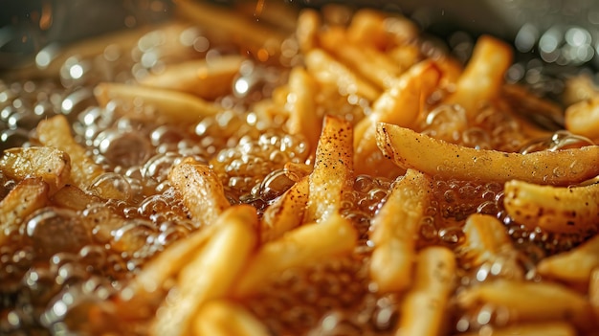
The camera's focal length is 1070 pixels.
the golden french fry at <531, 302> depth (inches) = 15.6
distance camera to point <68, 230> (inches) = 18.1
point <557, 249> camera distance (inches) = 18.0
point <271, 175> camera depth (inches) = 20.2
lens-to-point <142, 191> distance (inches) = 20.2
